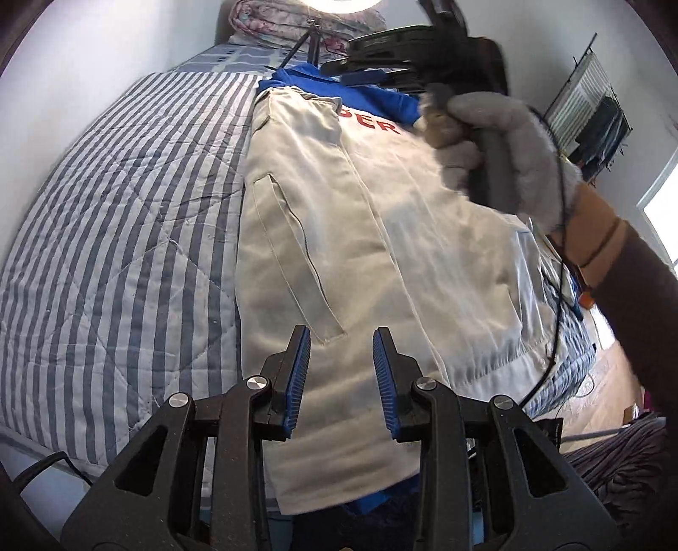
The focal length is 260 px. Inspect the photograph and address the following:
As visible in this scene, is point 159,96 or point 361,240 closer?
point 361,240

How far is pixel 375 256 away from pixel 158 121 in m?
0.351

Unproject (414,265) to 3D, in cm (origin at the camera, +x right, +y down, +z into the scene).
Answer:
(7.2, -0.5, 24.1)

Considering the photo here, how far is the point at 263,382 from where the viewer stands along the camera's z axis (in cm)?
7.4

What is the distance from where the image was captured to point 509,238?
0.994ft

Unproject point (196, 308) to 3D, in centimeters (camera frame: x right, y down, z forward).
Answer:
(-9.8, 2.7, 16.0)

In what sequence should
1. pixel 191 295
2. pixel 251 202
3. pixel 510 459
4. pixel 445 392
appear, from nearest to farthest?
1. pixel 510 459
2. pixel 445 392
3. pixel 191 295
4. pixel 251 202

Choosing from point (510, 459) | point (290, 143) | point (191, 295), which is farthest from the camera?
point (290, 143)

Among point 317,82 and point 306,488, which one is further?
point 317,82

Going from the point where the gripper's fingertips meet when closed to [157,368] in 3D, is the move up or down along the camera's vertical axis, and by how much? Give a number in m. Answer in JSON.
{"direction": "down", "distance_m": 0.029}

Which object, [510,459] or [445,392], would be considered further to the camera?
[445,392]

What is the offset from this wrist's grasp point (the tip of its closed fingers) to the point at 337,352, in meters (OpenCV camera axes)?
(-0.001, 0.020, 0.040)

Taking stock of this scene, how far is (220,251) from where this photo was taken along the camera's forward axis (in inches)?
7.52

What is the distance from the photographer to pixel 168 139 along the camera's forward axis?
24.3 centimetres

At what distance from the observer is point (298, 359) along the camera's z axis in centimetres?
9.1

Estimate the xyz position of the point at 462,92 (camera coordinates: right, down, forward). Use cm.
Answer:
(8.4, -12.0, 13.1)

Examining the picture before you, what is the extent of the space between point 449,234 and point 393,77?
0.190 m

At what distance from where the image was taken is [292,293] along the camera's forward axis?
0.567ft

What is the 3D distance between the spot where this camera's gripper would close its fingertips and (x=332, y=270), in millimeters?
73

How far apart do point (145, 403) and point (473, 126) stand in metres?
0.284

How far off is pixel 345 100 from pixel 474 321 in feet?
1.531

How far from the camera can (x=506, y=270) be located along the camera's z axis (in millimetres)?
283

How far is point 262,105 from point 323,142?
0.119 m

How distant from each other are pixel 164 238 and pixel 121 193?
0.292ft

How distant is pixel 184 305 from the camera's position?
0.518ft

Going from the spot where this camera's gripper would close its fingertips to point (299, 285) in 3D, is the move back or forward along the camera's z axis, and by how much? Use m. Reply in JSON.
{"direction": "forward", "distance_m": 0.046}

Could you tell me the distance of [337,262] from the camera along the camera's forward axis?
0.199m
